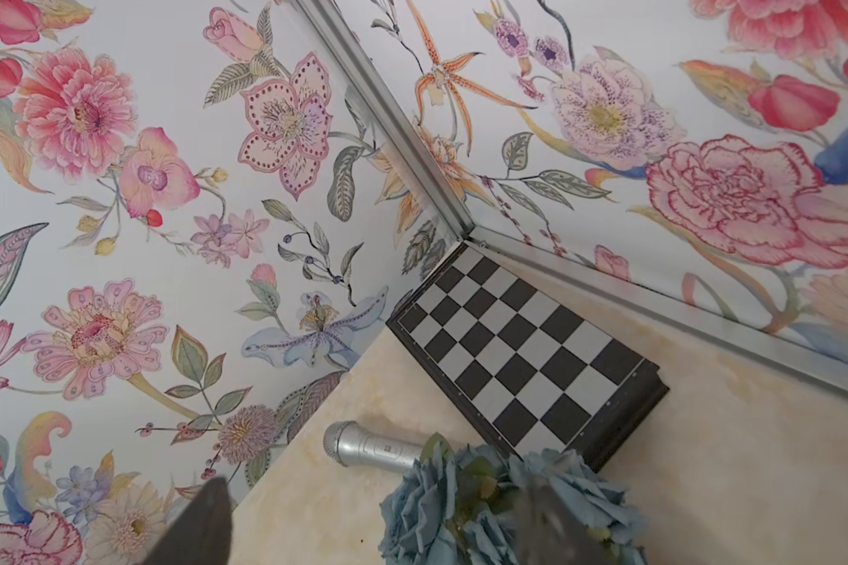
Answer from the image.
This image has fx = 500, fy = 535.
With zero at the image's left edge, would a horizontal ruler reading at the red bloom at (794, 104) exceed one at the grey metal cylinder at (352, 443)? yes
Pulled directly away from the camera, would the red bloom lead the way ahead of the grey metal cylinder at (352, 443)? no
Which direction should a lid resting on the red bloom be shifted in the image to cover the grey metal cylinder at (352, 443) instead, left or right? left
